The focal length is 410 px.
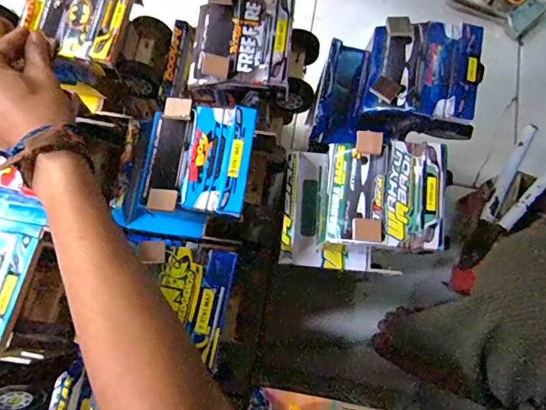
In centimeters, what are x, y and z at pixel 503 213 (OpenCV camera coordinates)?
(29.6, 1.1, 52.9)

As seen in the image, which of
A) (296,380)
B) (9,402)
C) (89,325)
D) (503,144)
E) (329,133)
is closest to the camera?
(89,325)

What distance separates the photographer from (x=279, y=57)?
0.39m

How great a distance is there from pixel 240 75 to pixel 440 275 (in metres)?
0.47

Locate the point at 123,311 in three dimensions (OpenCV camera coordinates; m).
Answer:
(-0.092, 0.066, 0.252)

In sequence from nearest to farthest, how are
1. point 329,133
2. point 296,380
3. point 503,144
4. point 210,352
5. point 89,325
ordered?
point 89,325, point 210,352, point 329,133, point 296,380, point 503,144

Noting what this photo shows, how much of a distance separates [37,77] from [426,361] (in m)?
0.63

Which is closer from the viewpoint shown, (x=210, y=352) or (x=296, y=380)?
(x=210, y=352)

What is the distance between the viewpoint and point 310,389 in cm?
63.6

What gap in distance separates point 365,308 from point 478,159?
336 mm

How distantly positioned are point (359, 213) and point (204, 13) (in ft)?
0.86

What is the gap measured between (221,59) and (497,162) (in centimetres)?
56.6

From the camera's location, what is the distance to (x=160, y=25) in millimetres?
461

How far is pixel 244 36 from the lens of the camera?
40.2 centimetres

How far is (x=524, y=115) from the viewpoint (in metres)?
0.76

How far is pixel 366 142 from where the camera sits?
0.38m

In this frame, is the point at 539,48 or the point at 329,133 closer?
the point at 329,133

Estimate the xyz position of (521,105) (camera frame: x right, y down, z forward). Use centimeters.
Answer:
(46.0, -18.4, 76.3)

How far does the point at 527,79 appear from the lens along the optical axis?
766 millimetres

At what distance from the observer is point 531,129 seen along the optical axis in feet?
1.78

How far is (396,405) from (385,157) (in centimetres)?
44.3

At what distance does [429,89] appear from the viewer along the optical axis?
396 millimetres

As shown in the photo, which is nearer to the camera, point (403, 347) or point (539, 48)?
point (403, 347)
